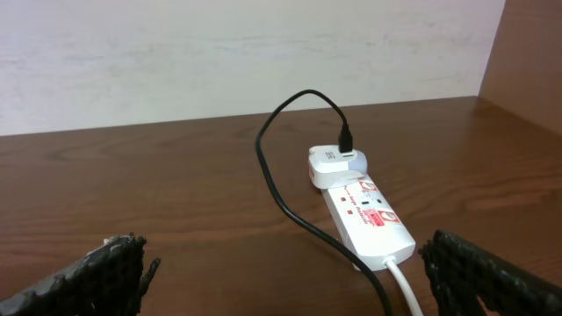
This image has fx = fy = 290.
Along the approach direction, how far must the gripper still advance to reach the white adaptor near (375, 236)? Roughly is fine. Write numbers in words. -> fifteen centimetres
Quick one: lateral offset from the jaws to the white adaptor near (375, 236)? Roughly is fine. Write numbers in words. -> right nine centimetres
